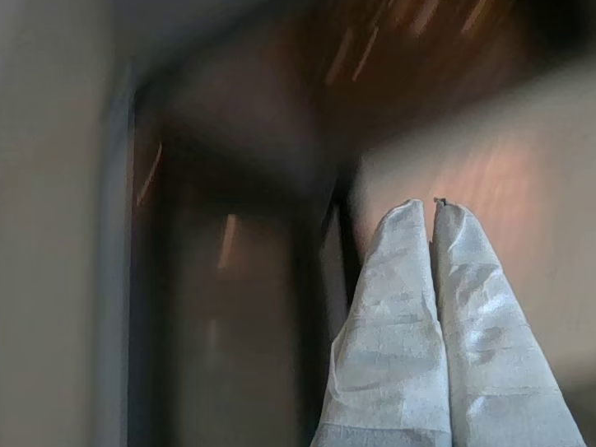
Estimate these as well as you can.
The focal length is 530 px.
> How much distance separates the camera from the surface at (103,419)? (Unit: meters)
0.762
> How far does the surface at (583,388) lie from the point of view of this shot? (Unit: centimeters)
39.8
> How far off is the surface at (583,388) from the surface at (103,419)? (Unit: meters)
0.631
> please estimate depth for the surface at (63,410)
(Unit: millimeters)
820
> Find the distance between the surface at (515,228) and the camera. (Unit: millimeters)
452
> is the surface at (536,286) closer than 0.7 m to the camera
Yes
